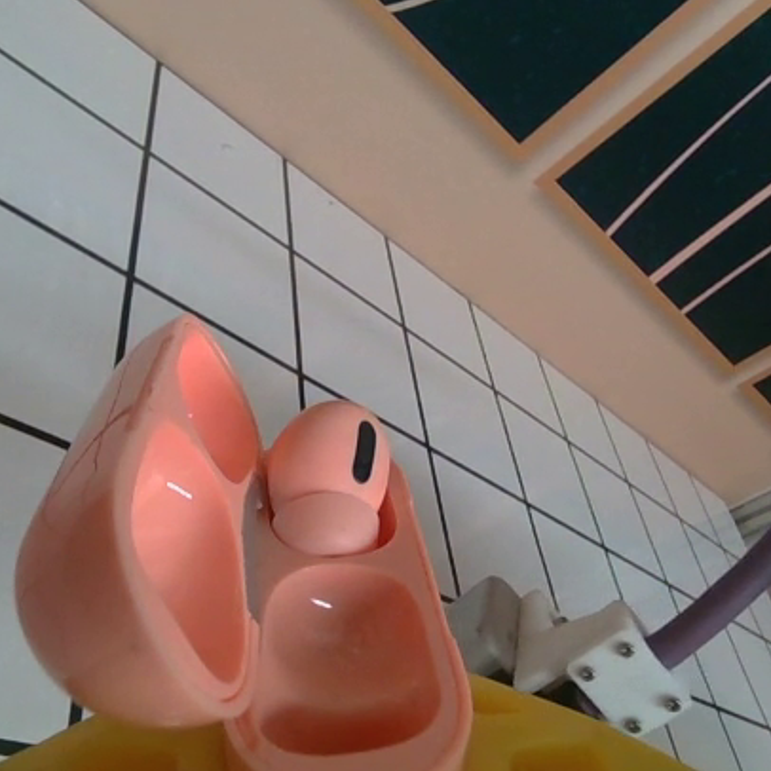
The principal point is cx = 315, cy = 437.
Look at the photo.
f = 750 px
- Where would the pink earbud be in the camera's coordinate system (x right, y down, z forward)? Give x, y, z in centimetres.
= [0.2, 0.3, 8.6]
